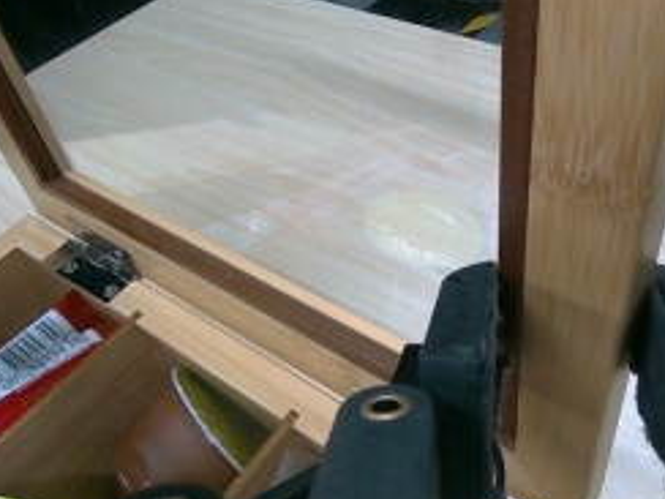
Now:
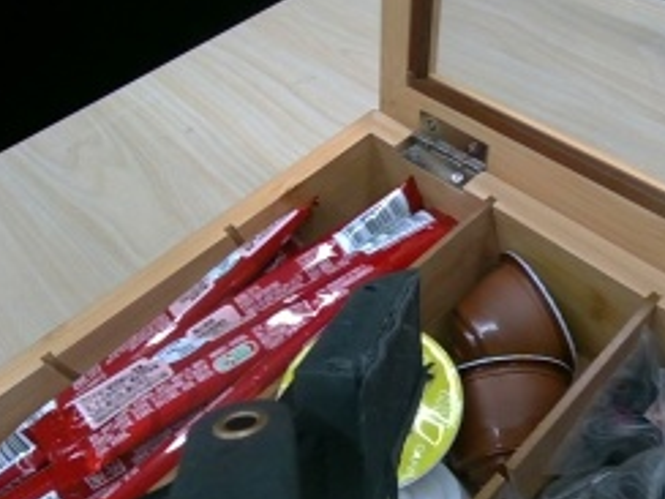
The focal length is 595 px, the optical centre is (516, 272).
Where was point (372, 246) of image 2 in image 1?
[3, 390]
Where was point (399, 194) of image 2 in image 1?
[53, 316]
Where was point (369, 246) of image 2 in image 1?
[0, 390]
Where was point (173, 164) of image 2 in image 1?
out of view
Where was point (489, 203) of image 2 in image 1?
[133, 320]
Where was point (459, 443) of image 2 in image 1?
out of view
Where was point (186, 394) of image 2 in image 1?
out of view
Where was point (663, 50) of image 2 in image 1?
[432, 88]
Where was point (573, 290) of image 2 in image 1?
[235, 408]
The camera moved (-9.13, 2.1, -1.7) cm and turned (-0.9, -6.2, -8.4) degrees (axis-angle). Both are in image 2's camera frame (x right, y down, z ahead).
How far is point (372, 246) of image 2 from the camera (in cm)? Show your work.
Match in image 1: (3, 390)
Lens distortion: small
Without the rotation = (3, 390) rotated by (0.9, 6.2, 8.4) degrees = (97, 306)
Parallax in x = 97 - 372 = -275 px
Pixels from centre = 97 - 516 = -419 px
Depth = (focal length * move right - pixels from centre * move ahead) / parallax = (595 * (-9.13) - (-419) * (-1.7)) / (-275) = (-5432.35 - 712.3) / (-275) = -6144.65 / (-275) = 22.3 cm
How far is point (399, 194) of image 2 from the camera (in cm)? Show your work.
Match in image 1: (53, 316)
Lens distortion: small
Without the rotation = (53, 316) rotated by (0.9, 6.2, 8.4) degrees = (148, 245)
Parallax in x = 148 - 399 = -251 px
Pixels from centre = 148 - 516 = -368 px
Depth = (focal length * move right - pixels from centre * move ahead) / parallax = (595 * (-9.13) - (-368) * (-1.7)) / (-251) = (-5432.35 - 625.6) / (-251) = -6057.95 / (-251) = 24.1 cm
